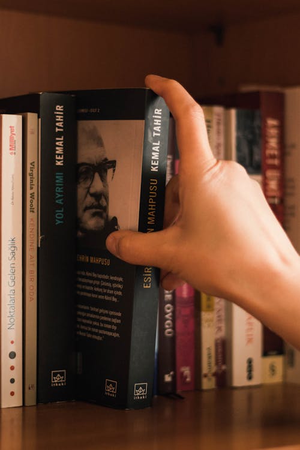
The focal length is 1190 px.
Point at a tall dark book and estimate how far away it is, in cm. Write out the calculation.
Location: (110, 209)
Edge pixels: (113, 405), (122, 91)
Size in pixels = √((122 − 113)² + (405 − 91)²) = 314 px
Physical size ≈ 20.6 cm
Distance = focal length × physical size / size in pixels = 1190 × 20.6 / 314 = 78.1 cm
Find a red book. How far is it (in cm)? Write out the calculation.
Location: (185, 337)
Edge pixels: (185, 283), (186, 390)
Size in pixels = √((186 − 185)² + (390 − 283)²) = 107 px
Physical size ≈ 7.6 cm
Distance = focal length × physical size / size in pixels = 1190 × 7.6 / 107 = 84.5 cm
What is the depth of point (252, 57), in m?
0.995
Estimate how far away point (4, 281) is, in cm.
77.2
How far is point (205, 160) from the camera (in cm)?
74.4
